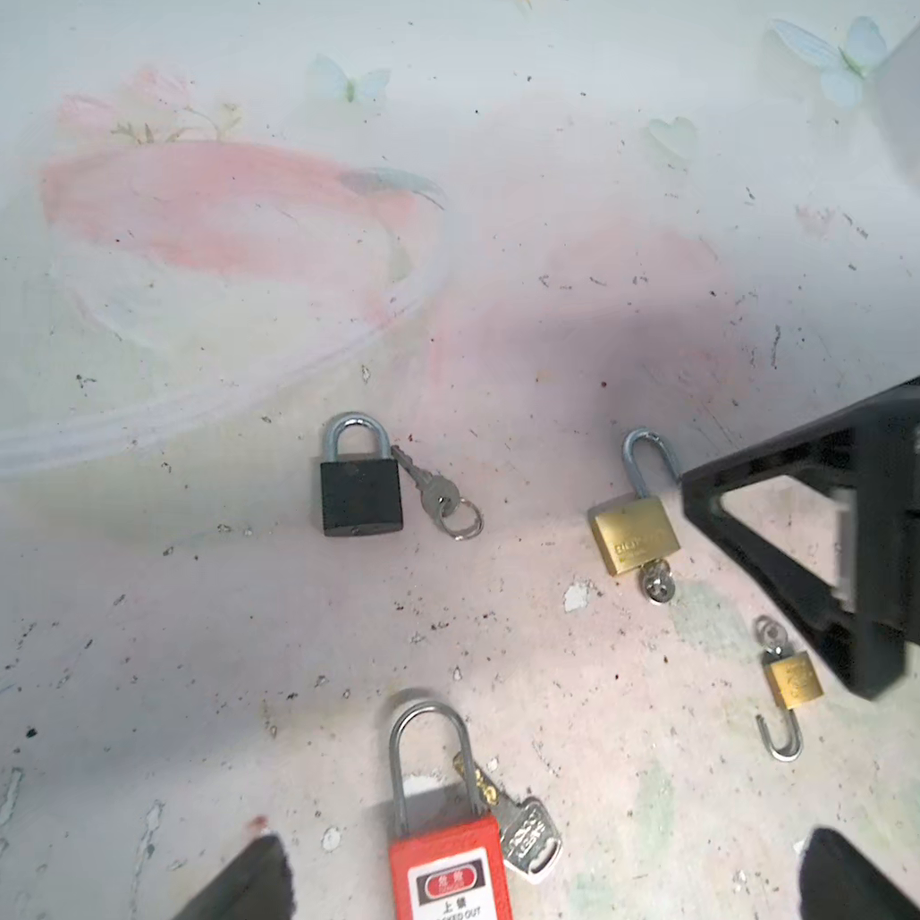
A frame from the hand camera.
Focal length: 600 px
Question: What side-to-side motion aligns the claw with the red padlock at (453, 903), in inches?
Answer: 1.1 in to the left

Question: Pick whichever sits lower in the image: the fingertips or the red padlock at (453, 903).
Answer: the red padlock at (453, 903)

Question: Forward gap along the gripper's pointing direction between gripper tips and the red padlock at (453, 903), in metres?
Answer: 0.067 m

